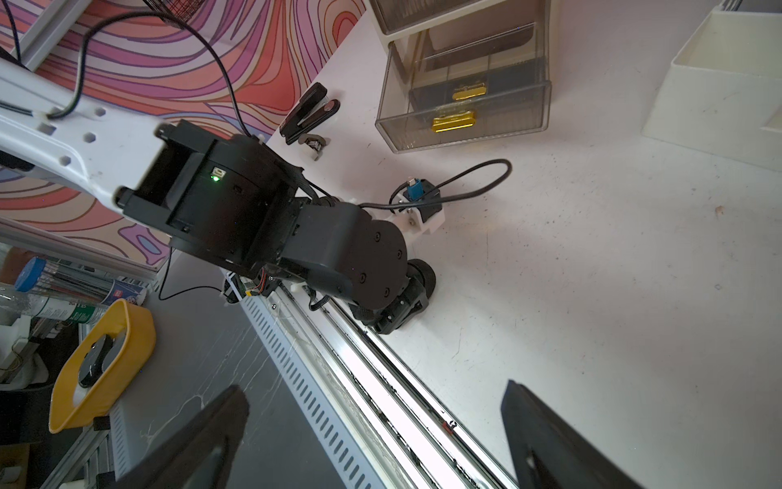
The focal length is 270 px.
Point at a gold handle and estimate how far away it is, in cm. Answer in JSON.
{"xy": [462, 119], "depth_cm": 31.7}
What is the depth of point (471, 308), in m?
0.35
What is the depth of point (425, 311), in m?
0.37
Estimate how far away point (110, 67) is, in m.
0.52
